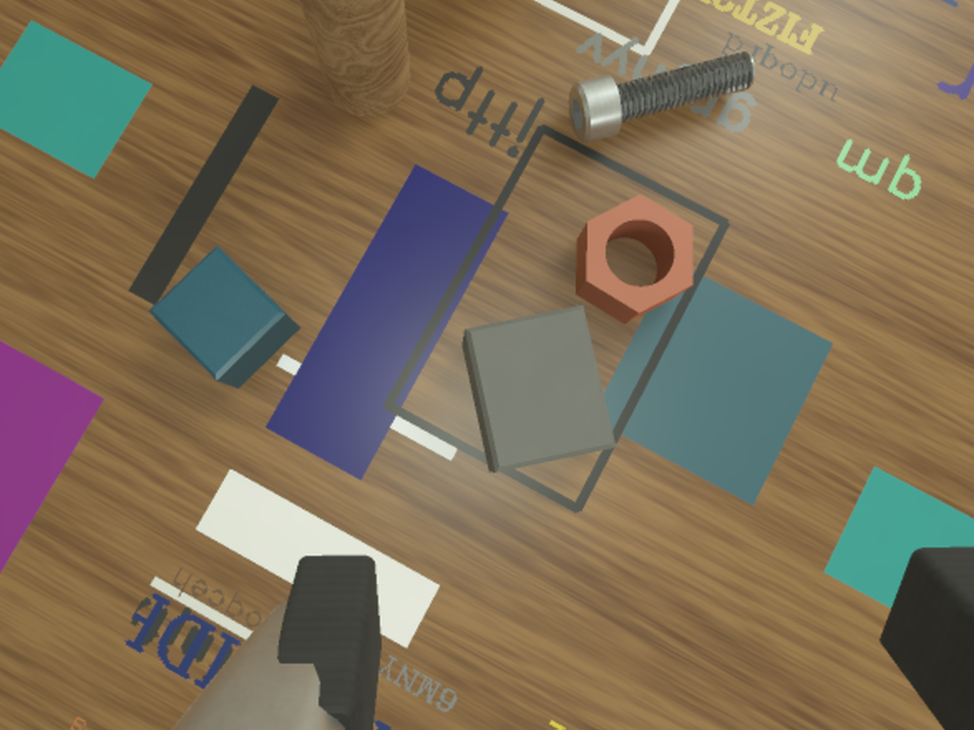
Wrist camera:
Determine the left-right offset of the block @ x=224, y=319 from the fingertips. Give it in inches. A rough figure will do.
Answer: Left by 3 in.
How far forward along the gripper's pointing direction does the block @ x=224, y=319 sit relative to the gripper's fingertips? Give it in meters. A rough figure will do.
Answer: Approx. 0.12 m.
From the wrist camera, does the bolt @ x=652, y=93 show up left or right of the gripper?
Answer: Right.
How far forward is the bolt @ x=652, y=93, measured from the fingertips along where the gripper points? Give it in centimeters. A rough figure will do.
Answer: Approx. 17 cm.
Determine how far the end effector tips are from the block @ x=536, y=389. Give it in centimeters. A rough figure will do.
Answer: Approx. 10 cm.
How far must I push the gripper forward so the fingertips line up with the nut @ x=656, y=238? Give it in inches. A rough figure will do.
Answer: Approx. 6 in.
